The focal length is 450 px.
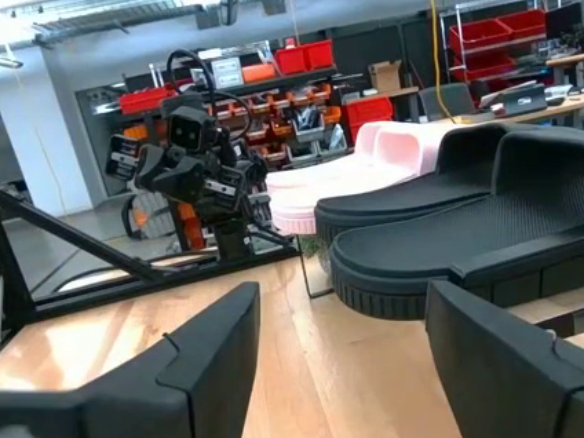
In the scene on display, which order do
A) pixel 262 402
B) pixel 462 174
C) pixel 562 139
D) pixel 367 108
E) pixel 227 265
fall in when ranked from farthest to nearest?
pixel 367 108, pixel 227 265, pixel 262 402, pixel 462 174, pixel 562 139

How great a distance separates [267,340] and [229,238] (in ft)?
0.923

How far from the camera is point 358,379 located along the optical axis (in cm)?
40.6

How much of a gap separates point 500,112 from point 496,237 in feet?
8.339

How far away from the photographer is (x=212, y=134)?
2.063 feet

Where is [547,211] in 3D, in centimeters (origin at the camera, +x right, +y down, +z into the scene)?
(13.1, -0.4, 22.5)

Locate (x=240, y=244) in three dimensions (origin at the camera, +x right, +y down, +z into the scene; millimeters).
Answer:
(-89, 44, 765)

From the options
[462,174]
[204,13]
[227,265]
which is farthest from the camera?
[204,13]

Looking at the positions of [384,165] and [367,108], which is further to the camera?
[367,108]

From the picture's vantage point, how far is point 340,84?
8.006 ft

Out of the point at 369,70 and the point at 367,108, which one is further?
the point at 369,70

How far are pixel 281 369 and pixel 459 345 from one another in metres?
0.387

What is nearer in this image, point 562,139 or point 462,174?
point 562,139

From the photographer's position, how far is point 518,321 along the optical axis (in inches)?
3.12

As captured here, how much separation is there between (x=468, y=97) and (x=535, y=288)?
339.9 centimetres

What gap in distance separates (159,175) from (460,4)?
5533 mm

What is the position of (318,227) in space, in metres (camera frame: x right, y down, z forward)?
(0.018, 0.006, 0.303)

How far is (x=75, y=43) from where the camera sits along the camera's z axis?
204.14 inches

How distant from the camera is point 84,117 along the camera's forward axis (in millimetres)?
5349

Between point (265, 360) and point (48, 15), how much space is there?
5.674m

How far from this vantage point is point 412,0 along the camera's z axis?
517.6cm

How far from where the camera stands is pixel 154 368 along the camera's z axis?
6.3 centimetres

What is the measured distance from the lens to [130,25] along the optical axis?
515.1 cm
